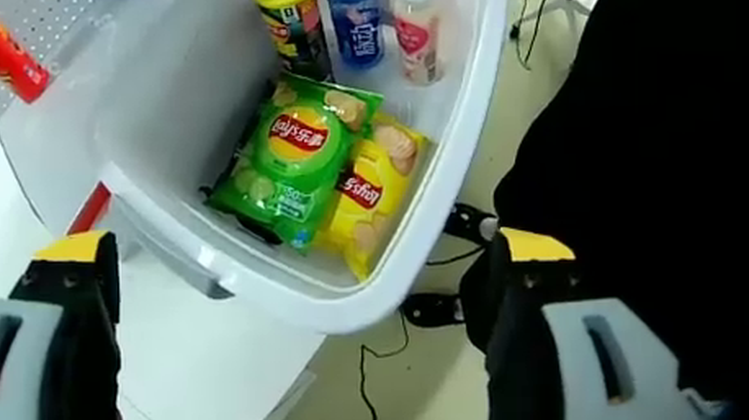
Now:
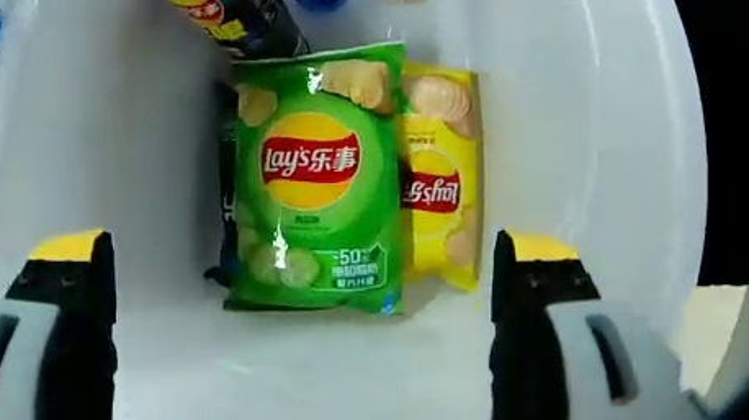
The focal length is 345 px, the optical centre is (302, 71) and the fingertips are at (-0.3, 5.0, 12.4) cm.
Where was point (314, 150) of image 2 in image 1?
[302, 129]
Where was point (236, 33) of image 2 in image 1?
[291, 52]
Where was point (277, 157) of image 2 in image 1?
[281, 125]
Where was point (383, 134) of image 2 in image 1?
[344, 139]
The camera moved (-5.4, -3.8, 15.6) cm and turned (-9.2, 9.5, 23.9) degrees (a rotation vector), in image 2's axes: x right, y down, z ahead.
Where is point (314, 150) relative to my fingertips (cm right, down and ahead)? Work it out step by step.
Same point in image 1: (302, 129)
Lens distortion: small
Without the rotation = (302, 129) rotated by (9.2, -9.5, -23.9) degrees = (258, 82)
Disparity in y = 82 − 150 = -68 px
Pixels from centre = 82 − 71 = 11 px
Depth = (focal length × move down − pixels from centre × move ahead) / disparity = (345 × (-3.8) − 11 × 15.6) / (-68) = (-1311 − 171.6) / (-68) = -1482.6 / (-68) = 21.8 cm
Right of the camera = (x − centre x) × depth / focal length = (314 − 302) × 21.8 / 345 = 0.8 cm
Down from the camera = (y − centre y) × depth / focal length = (150 − 71) × 21.8 / 345 = 5.0 cm
Offset = (right, down, depth) − fingertips = (0.8, 5.0, 21.8) − (-0.3, 5.0, 12.4) = (1.1, 0.0, 9.4) cm
Would the fingertips close on that exact spot? no
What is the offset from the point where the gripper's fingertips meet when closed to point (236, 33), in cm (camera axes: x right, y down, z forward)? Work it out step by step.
Same point in image 1: (291, 52)
Lens distortion: small
Without the rotation = (291, 52) rotated by (9.2, -9.5, -23.9) degrees = (215, 15)
Disparity in x = 215 − 236 = -21 px
Pixels from centre = 215 − 302 = -87 px
Depth = (focal length × move right − pixels from centre × move ahead) / disparity = (345 × (-5.4) − (-87) × 15.6) / (-21) = (-1863 − (-1357.2)) / (-21) = -505.8 / (-21) = 24.1 cm
Right of the camera = (x − centre x) × depth / focal length = (236 − 302) × 24.1 / 345 = -4.6 cm
Down from the camera = (y − centre y) × depth / focal length = (33 − 71) × 24.1 / 345 = -2.7 cm
Offset = (right, down, depth) − fingertips = (-4.6, -2.7, 24.1) − (-0.3, 5.0, 12.4) = (-4.3, -7.7, 11.7) cm
Would the fingertips close on that exact spot? no
